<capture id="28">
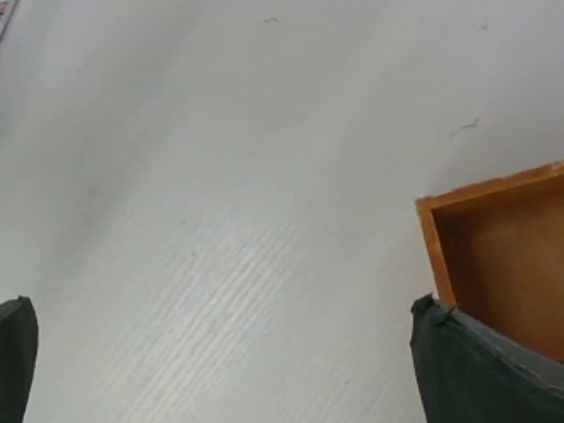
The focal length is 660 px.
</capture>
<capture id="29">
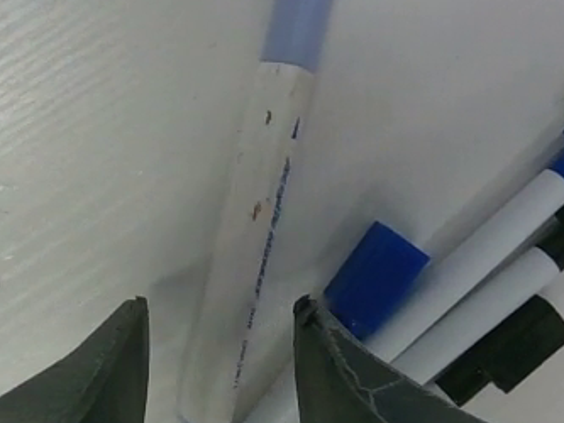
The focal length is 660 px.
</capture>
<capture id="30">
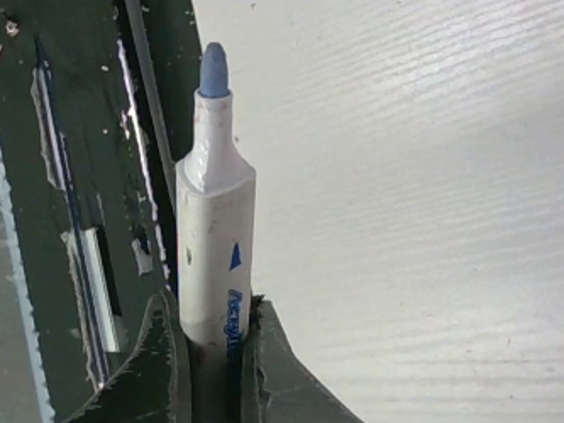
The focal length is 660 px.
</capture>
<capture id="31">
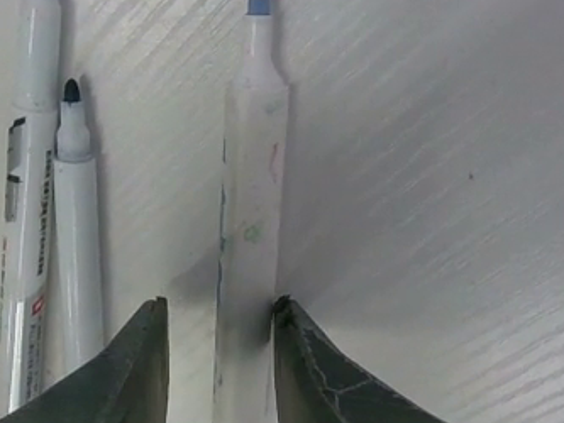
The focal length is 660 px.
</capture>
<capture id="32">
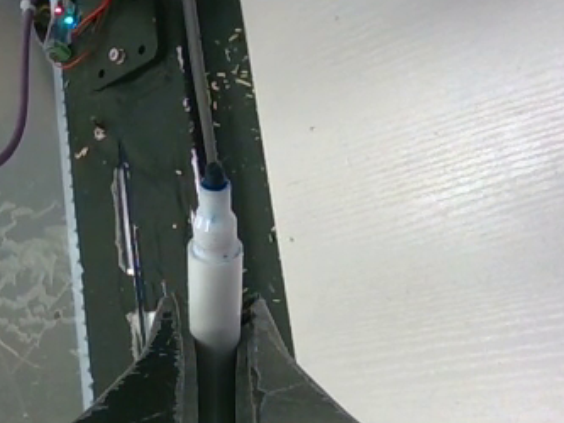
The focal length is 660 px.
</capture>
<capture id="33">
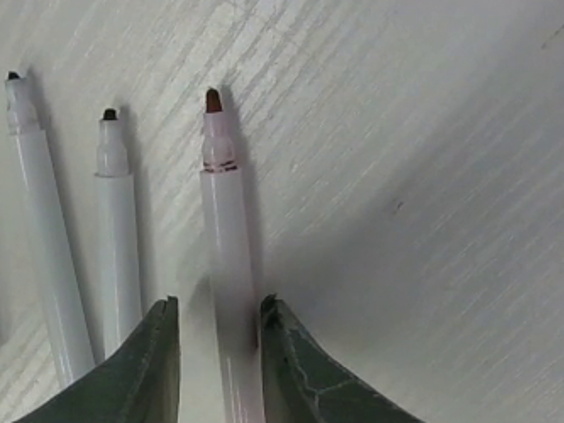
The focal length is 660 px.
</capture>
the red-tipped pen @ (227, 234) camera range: 147 mm
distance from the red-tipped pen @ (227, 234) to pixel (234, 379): 35 mm
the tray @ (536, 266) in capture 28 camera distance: 342 mm
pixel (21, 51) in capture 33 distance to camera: 149 mm
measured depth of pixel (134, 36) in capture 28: 438 mm
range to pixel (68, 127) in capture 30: 363 mm
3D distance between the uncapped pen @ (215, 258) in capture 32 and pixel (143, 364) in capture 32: 20 mm
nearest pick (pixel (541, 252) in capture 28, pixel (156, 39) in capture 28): Pixel (541, 252) in capture 28
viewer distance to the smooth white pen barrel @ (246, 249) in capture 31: 138 mm
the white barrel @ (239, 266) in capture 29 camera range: 158 mm
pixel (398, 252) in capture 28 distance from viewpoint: 365 mm
